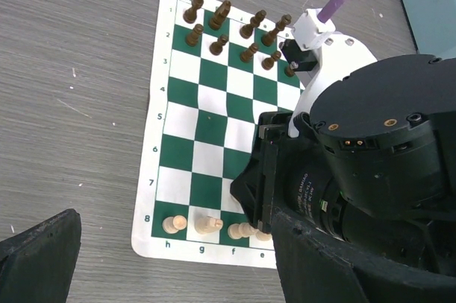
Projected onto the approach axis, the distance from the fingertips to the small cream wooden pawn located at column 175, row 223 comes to 3.1 in.
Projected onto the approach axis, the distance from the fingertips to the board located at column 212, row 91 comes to 9.7 in.
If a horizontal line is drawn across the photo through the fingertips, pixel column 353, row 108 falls above it.
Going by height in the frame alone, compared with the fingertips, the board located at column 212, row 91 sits higher.
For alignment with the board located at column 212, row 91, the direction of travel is right.
